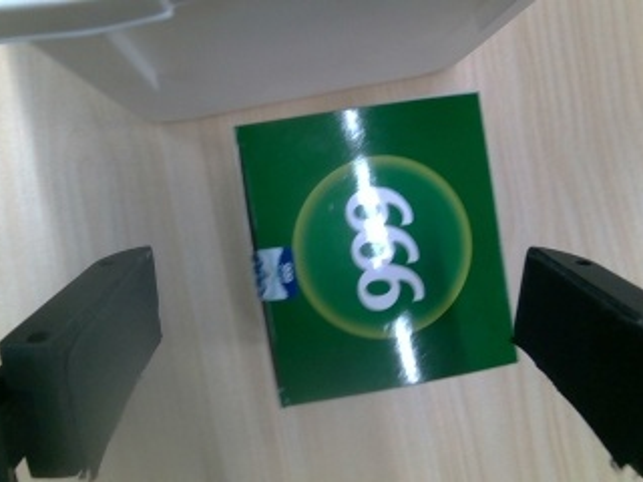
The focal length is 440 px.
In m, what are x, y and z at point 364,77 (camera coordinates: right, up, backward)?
(0.018, 0.069, -0.186)

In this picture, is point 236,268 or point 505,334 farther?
point 236,268

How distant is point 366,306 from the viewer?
0.433ft

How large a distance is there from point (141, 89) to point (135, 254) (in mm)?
75

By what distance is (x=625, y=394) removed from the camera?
7.1 cm

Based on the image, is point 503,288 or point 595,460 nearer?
point 503,288

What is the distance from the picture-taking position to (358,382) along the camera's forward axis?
133mm

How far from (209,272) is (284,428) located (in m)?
0.083

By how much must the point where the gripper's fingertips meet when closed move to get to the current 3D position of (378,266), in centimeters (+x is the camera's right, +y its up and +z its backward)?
(1.4, -0.1, -1.9)

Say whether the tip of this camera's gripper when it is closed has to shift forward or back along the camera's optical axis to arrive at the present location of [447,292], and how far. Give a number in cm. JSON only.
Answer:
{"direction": "forward", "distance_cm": 2.2}

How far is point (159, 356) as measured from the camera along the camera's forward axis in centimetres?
20.0

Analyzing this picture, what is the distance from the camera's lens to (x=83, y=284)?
0.253ft

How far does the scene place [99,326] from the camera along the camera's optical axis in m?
0.070

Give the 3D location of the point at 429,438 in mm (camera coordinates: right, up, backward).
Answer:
(52, -97, -216)

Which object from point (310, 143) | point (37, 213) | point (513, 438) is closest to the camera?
point (310, 143)

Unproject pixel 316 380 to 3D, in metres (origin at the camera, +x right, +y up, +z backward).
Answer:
(-0.002, -0.042, -0.132)

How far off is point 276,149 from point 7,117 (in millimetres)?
147

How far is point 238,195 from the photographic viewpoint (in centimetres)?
20.2

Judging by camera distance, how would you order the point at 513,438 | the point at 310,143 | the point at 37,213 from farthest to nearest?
the point at 513,438
the point at 37,213
the point at 310,143

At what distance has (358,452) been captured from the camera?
21.3 centimetres

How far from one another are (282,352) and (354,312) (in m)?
0.025

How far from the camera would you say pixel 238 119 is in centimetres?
20.0

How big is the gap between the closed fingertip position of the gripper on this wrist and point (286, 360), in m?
0.037

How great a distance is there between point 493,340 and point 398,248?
4.1 cm

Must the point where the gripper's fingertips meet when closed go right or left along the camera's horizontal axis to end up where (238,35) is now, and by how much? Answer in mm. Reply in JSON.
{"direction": "left", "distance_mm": 25}

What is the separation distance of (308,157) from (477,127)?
52mm
